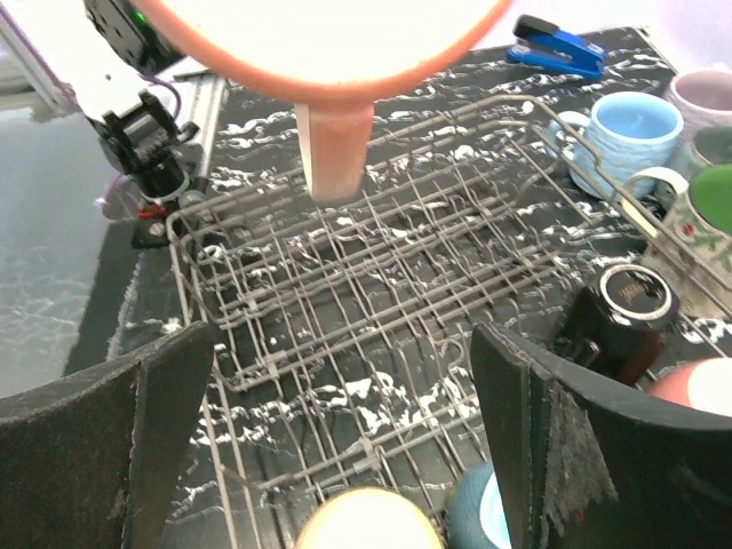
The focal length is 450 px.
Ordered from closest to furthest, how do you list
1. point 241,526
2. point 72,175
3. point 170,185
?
point 241,526 → point 170,185 → point 72,175

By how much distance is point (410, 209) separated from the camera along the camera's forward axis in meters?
0.558

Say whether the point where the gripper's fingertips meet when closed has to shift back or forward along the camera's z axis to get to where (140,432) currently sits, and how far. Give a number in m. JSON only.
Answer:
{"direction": "back", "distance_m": 0.051}

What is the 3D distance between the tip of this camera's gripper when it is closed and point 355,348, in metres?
0.312

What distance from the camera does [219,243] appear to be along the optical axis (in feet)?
1.845

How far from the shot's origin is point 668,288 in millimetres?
323

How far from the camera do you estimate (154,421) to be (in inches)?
4.13

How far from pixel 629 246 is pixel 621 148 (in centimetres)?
10.7

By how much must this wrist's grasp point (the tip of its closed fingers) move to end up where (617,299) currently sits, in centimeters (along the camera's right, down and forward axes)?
(18.9, -0.2, 17.4)

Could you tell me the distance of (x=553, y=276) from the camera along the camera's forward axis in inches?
18.91

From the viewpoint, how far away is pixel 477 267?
497 millimetres

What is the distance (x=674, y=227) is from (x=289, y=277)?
15.13 inches

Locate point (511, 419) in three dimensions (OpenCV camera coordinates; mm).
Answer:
(36, 35, 112)

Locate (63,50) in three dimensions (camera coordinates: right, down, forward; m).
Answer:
(-0.296, -0.222, 0.434)

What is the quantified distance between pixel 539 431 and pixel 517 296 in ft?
1.297

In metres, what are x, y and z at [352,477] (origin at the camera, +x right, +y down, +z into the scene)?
(-0.012, 0.170, 0.384)

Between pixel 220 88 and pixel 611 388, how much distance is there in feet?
2.747

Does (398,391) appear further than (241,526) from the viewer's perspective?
Yes

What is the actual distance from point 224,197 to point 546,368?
0.572 m

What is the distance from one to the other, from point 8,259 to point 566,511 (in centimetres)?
72.4

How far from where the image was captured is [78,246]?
588mm

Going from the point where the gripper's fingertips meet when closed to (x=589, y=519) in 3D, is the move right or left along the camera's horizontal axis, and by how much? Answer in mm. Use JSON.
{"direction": "right", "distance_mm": 46}

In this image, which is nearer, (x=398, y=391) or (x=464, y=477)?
(x=464, y=477)

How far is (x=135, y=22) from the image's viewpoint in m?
0.272

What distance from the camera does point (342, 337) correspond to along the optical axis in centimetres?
46.4

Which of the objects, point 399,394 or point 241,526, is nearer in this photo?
point 241,526

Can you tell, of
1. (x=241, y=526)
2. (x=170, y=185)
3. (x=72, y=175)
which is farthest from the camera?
(x=72, y=175)
